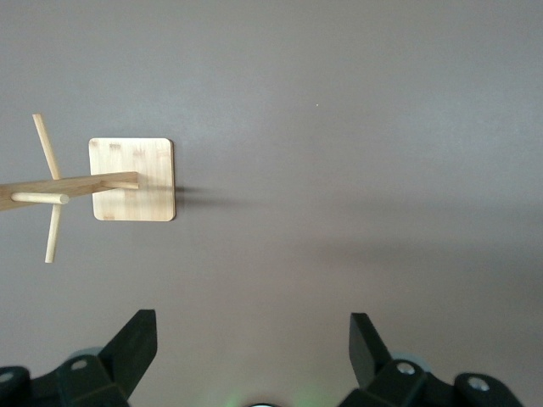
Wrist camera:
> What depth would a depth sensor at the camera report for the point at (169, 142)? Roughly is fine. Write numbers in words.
sixty-two centimetres
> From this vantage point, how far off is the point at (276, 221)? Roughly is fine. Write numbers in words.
sixty-five centimetres
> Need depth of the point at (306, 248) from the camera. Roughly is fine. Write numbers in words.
sixty-five centimetres
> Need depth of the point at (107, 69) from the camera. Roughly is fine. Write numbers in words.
sixty-one centimetres
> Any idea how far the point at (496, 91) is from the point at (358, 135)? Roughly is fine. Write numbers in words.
twenty-six centimetres
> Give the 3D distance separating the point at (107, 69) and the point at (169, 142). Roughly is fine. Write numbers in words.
eighteen centimetres
